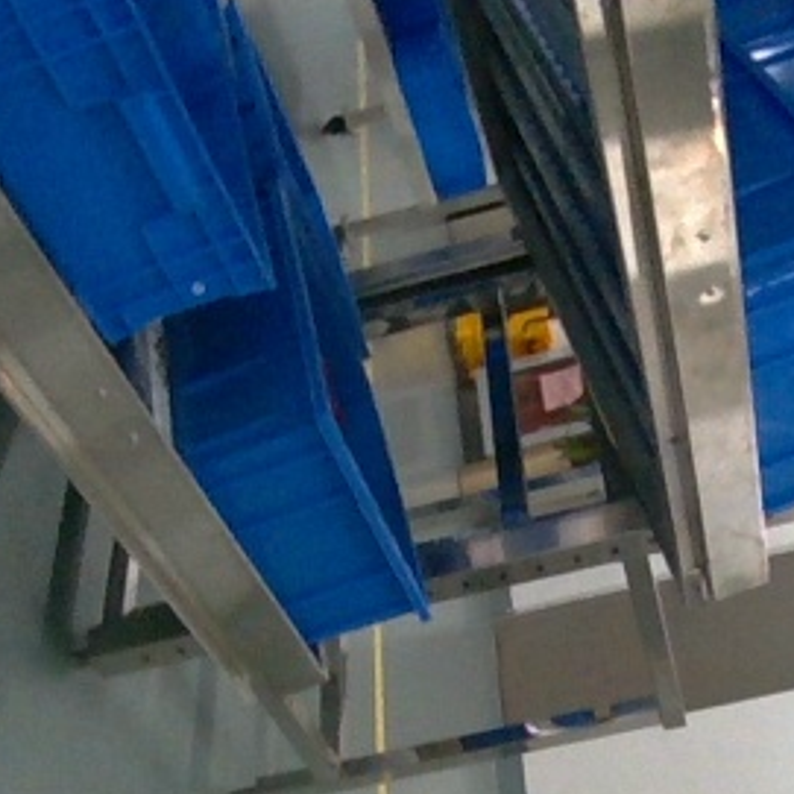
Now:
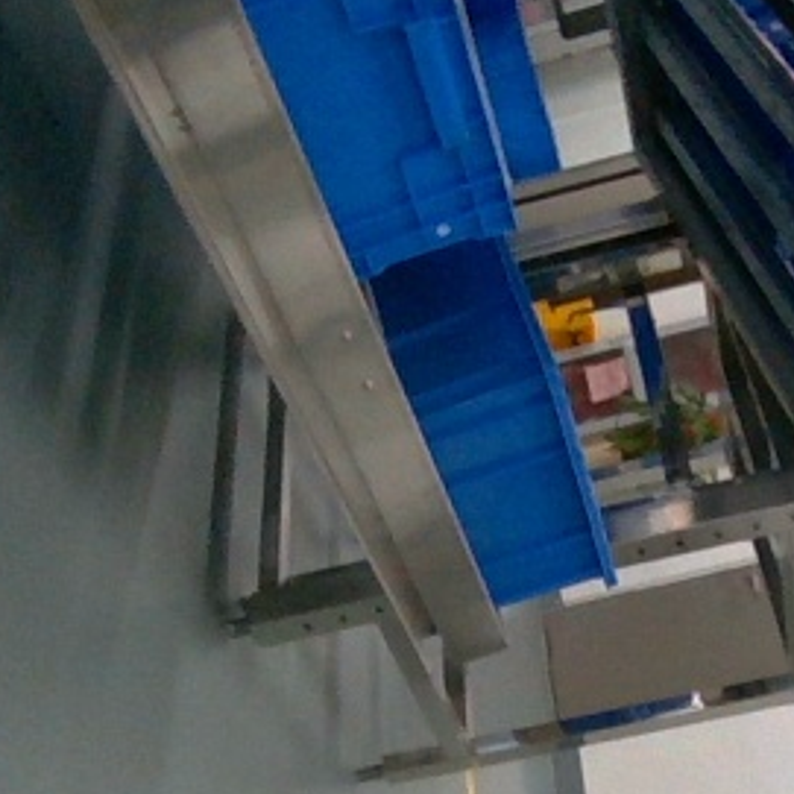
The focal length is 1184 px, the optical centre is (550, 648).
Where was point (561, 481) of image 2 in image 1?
[355, 523]
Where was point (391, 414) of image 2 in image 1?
[159, 464]
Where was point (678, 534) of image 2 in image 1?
[501, 568]
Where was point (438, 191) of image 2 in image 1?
[183, 253]
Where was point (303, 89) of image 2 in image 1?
[19, 164]
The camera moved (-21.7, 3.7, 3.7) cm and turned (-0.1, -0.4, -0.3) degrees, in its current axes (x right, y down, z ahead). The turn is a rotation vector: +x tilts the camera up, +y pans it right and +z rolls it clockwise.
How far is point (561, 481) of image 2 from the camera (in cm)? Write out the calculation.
Match in image 1: (355, 523)
Lens distortion: small
Corrected for the turn = (355, 523) rotated by (0.1, 0.4, 0.3) degrees = (364, 520)
Parallax in x = 364 - 561 = -197 px
Pixels from centre = 364 - 550 = -186 px
Depth = (focal length * move right - pixels from centre * move ahead) / parallax = (1184 * (-21.7) - (-186) * 3.7) / (-197) = (-25692.8 - (-688.2)) / (-197) = -25004.6 / (-197) = 126.9 cm
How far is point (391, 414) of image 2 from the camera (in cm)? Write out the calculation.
Match in image 1: (159, 464)
Lens distortion: small
Corrected for the turn = (159, 464) rotated by (0.1, 0.4, 0.3) degrees = (169, 460)
Parallax in x = 169 - 391 = -222 px
Pixels from centre = 169 - 550 = -381 px
Depth = (focal length * move right - pixels from centre * move ahead) / parallax = (1184 * (-21.7) - (-381) * 3.7) / (-222) = (-25692.8 - (-1409.7)) / (-222) = -24283.1 / (-222) = 109.4 cm
